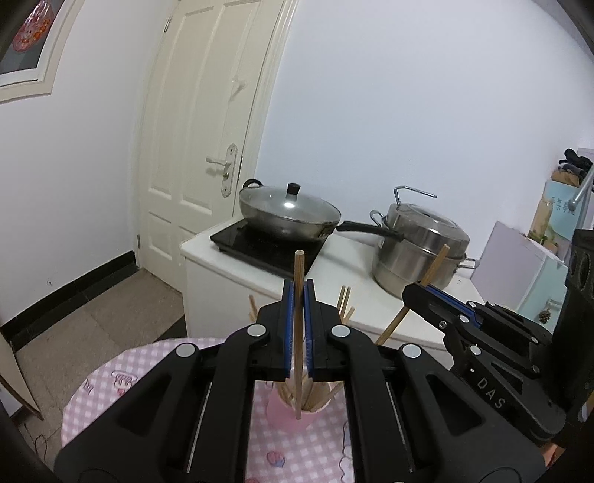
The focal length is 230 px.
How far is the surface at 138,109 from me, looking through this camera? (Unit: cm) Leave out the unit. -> 106.6
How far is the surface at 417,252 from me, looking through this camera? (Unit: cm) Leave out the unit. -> 53.0
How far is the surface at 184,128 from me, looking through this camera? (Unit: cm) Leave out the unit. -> 102.4
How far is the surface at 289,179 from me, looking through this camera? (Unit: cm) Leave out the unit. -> 93.9
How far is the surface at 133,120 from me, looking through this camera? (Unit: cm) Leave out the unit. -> 109.8
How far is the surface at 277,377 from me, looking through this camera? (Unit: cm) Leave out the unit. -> 6.7
